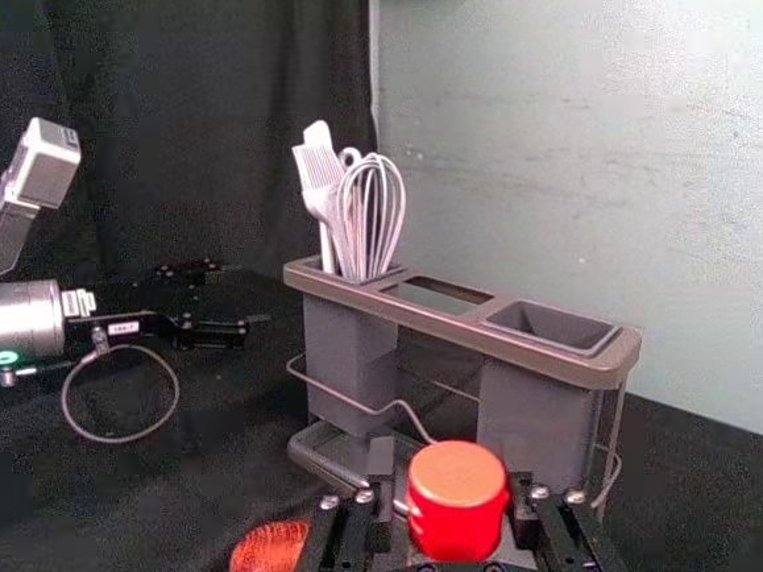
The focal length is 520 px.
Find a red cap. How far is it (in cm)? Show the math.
Location: (457, 500)
Edges: (406, 500), (509, 500)
Span in the image = 509 - 406 = 103 px
Physical span: about 2.8 cm
Depth = focal length * physical span / span in the image = 520 * 2.8 / 103 = 14.1 cm
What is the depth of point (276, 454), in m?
0.42
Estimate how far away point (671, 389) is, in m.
0.79
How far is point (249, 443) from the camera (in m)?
0.43
